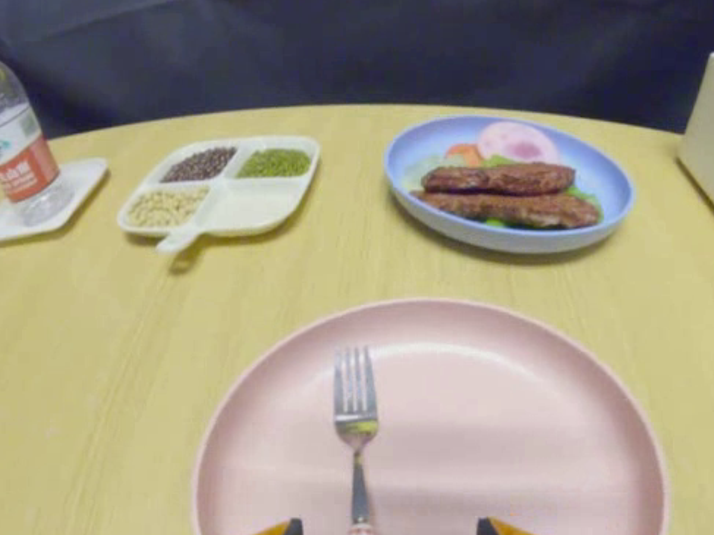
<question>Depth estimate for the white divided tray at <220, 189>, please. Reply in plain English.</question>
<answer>The white divided tray at <220, 189> lies at roughly 38.2 centimetres from the camera.</answer>
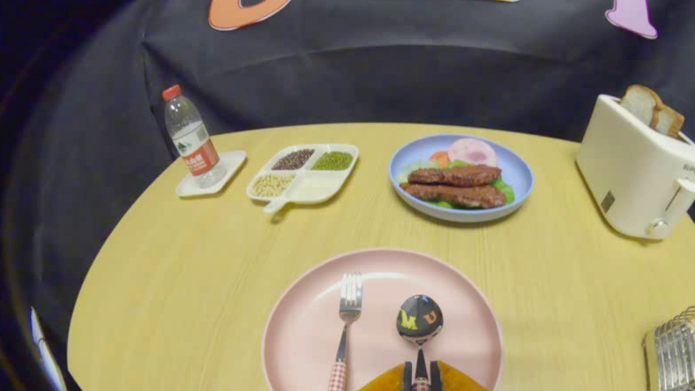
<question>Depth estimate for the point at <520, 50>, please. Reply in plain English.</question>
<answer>The point at <520, 50> lies at roughly 49.3 centimetres from the camera.</answer>
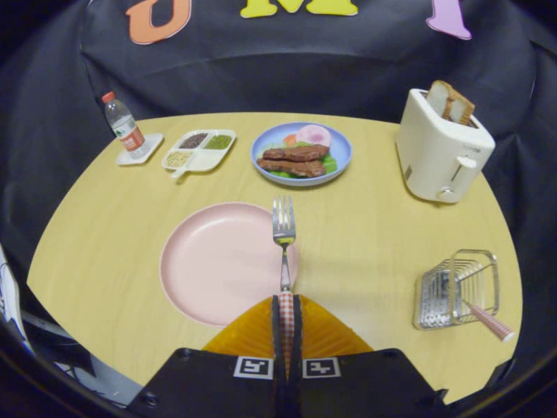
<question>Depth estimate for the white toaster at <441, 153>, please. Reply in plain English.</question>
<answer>The white toaster at <441, 153> lies at roughly 26.7 centimetres from the camera.</answer>
